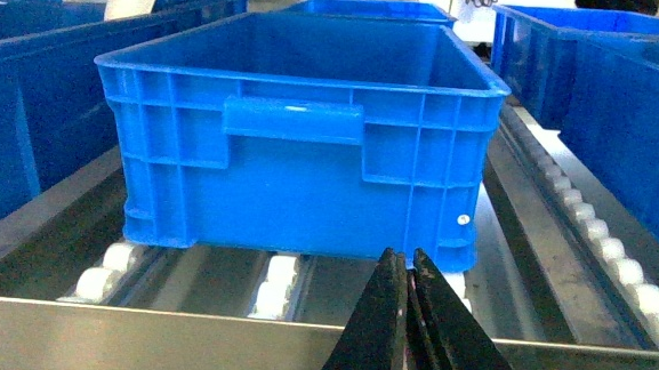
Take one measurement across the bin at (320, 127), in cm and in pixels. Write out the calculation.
Actual size ≈ 29.8 cm
Opposite edges: (112, 110), (488, 142)
Apparent size = sqrt((488 - 112)^2 + (142 - 110)^2) = 377 px
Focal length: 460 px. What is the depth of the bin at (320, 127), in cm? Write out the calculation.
Distance = focal length * actual size / apparent size = 460 * 29.8 / 377 = 36.4 cm
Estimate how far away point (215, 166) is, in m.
0.368
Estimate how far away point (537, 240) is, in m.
0.416
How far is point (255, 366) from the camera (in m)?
0.320
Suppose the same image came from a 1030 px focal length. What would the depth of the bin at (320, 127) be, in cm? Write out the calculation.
Distance = focal length * actual size / apparent size = 1030 * 29.8 / 377 = 81.4 cm
